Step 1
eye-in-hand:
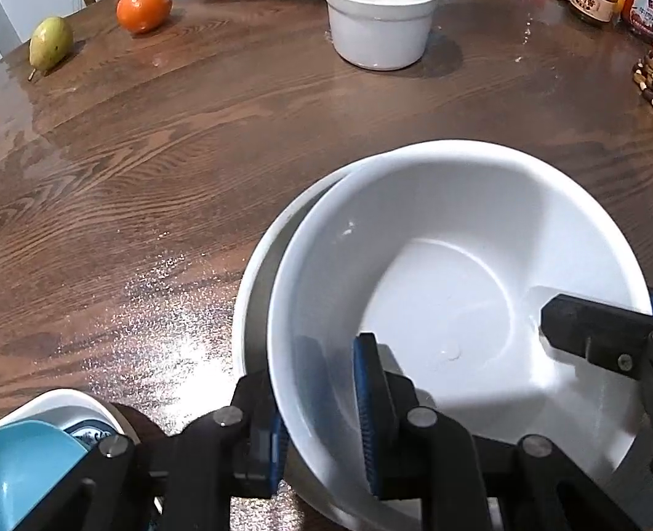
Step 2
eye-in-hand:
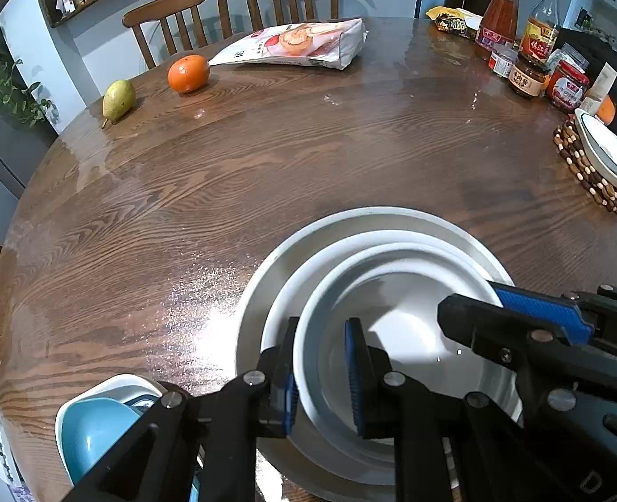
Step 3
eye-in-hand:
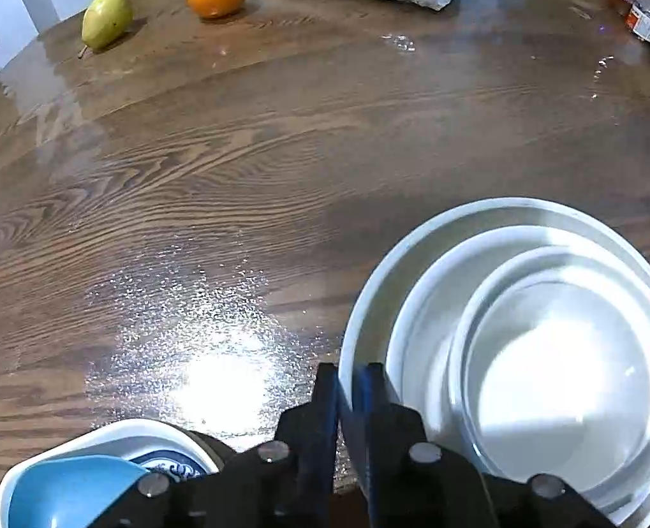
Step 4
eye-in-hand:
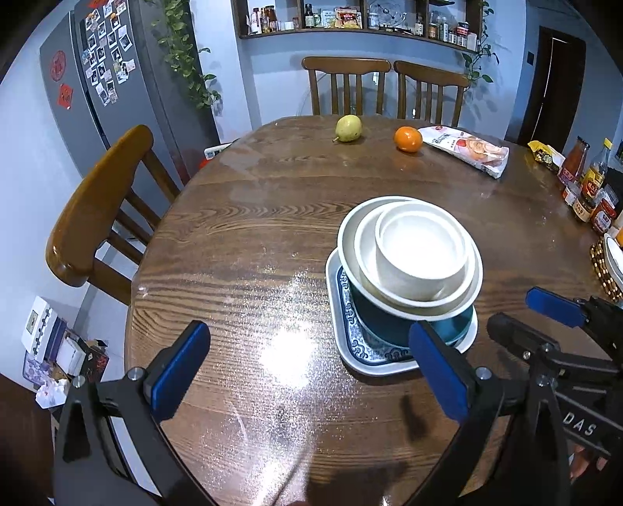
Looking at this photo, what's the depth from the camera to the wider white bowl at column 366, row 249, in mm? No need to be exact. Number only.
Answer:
206
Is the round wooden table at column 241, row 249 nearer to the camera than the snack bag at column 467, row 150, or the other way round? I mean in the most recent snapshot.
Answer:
round wooden table
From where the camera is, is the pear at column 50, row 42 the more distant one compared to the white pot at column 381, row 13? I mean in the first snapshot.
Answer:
Yes.
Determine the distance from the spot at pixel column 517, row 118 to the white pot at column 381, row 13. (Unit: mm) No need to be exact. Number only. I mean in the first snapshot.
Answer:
120
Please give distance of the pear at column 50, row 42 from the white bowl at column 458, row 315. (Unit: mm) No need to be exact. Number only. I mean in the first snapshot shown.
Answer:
469
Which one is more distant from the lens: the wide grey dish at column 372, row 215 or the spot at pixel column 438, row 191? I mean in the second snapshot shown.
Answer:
spot at pixel column 438, row 191
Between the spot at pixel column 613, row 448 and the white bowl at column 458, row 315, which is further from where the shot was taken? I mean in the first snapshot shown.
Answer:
white bowl at column 458, row 315
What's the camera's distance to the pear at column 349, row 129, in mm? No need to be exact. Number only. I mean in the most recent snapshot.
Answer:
446
